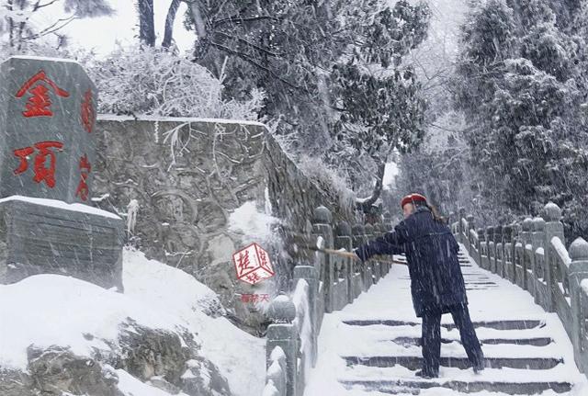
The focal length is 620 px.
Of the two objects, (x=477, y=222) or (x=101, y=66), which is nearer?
(x=101, y=66)

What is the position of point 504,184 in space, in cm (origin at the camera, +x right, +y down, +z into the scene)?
(525, -34, 1533)

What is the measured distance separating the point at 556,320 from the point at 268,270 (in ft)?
11.5

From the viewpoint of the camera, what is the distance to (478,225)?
25.6 metres

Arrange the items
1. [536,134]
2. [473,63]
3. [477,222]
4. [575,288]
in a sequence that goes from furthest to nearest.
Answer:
[477,222], [473,63], [536,134], [575,288]

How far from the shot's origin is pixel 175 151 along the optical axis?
8.21 metres

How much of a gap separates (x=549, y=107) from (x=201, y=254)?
10368mm

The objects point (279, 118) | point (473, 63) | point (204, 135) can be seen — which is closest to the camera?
point (204, 135)

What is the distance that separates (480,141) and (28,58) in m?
12.9

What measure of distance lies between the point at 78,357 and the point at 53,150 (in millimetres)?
2243

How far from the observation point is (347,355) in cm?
670

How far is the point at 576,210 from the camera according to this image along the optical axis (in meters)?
13.9

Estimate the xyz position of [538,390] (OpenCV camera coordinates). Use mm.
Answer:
(2323, 1830, 5840)

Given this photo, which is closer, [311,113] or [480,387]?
[480,387]

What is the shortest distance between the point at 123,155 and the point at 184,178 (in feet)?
3.05

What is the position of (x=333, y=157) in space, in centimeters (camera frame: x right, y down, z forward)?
(81, -84, 1280)

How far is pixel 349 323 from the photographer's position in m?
7.69

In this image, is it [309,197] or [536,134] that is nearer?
[309,197]

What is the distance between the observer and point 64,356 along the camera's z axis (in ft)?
14.6

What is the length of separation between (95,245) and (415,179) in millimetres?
27553

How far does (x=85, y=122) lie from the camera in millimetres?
6250

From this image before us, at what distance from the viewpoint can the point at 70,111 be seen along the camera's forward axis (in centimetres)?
597

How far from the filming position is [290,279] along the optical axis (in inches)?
340
